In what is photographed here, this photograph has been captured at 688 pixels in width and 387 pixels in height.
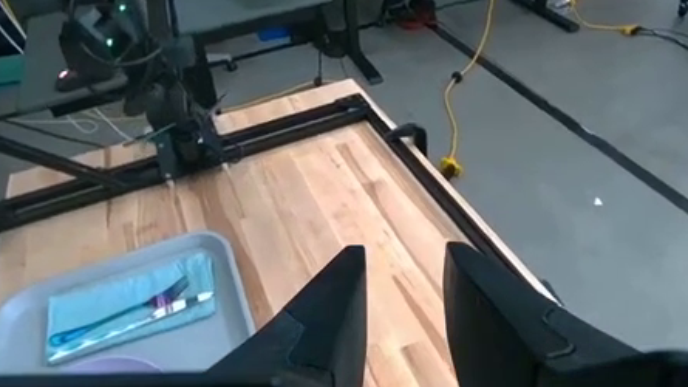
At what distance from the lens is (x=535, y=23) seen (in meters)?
3.249

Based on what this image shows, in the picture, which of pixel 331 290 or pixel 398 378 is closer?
pixel 331 290

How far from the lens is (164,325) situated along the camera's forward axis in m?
0.708

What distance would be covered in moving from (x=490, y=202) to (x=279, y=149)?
1.283 m

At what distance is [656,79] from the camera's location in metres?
2.620

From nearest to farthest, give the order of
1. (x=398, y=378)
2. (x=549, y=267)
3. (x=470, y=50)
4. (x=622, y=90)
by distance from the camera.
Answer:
(x=398, y=378) → (x=549, y=267) → (x=622, y=90) → (x=470, y=50)

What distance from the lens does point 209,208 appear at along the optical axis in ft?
2.963

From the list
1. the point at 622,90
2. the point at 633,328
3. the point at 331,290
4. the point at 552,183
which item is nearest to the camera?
the point at 331,290

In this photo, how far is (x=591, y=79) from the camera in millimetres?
2681

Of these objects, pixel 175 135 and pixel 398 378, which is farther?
pixel 175 135

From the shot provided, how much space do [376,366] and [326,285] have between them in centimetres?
59.7

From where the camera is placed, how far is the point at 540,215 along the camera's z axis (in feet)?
6.484

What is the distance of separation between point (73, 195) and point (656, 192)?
207.1cm

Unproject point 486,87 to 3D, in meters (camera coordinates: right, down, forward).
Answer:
(0.786, -0.584, 2.727)

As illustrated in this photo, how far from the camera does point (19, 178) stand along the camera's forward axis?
1019 millimetres

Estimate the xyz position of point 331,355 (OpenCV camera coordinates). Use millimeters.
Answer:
(-1, 19, 61)

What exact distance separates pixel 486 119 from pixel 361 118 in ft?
5.224

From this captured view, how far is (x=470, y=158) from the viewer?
90.09 inches

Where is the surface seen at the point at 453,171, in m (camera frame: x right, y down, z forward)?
(0.490, -0.101, 2.218)

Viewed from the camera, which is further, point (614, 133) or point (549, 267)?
point (614, 133)

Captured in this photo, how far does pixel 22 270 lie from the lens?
831 millimetres

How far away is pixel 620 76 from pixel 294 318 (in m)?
3.091

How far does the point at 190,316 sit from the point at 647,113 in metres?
2.469
